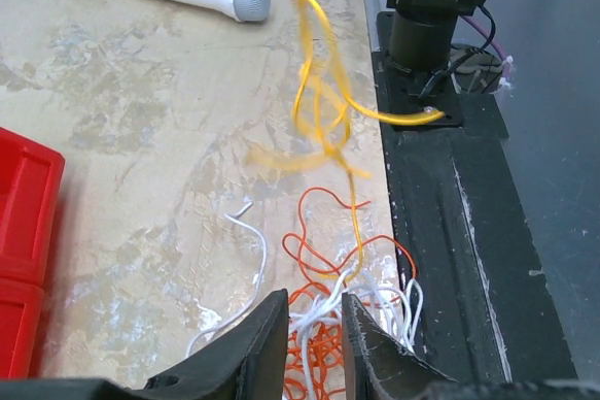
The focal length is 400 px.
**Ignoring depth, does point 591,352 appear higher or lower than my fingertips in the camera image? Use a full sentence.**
In the camera image, point 591,352 appears lower than the fingertips.

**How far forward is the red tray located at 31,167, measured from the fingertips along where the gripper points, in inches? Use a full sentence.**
For the fingertips to be even with the red tray located at 31,167, the arm must advance 6.4 inches.

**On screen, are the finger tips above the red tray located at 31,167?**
No.

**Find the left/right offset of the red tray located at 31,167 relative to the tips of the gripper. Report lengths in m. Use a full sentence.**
Centering the tool tip on the red tray located at 31,167 calls for a sideways translation of 0.223 meters left.

